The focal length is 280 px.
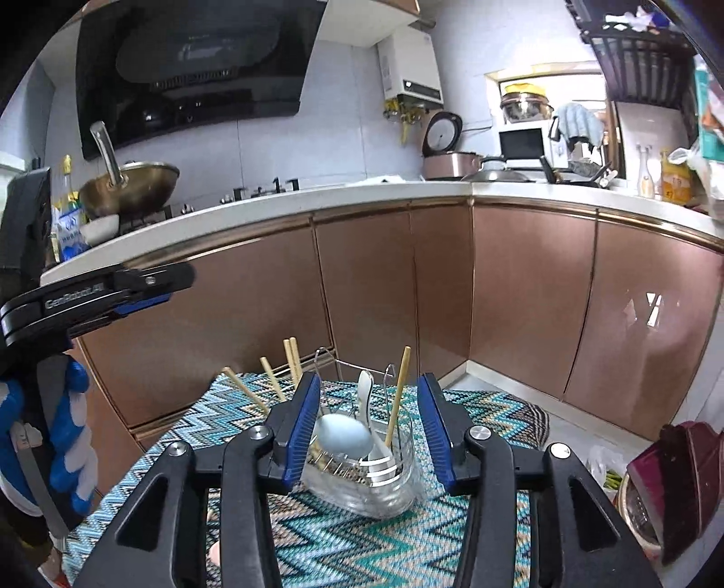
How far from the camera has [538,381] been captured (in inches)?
34.05

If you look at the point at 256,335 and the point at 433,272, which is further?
the point at 433,272

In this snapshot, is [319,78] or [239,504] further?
[319,78]

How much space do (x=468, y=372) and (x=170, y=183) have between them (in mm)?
1299

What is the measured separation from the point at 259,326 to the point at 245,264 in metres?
0.137

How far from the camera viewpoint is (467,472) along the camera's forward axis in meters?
0.068

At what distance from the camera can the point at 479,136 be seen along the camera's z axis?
1239mm

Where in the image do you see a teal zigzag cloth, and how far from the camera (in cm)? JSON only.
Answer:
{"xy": [371, 543], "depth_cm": 21.7}

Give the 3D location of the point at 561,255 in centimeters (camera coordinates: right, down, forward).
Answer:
(57.7, -15.9, 68.0)

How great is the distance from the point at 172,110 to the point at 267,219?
0.707 metres

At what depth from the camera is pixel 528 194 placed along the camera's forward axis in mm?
702

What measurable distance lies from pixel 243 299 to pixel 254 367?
0.162 metres

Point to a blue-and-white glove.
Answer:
[68,434]

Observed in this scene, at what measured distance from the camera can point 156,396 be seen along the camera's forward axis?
17.86 inches

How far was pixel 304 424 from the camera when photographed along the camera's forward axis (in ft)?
0.305

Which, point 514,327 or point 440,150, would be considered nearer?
point 514,327

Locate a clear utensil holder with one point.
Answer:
[385,475]

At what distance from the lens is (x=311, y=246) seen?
596 millimetres

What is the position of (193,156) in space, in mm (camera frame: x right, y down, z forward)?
(-662, -577, 788)

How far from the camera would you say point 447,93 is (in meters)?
1.240
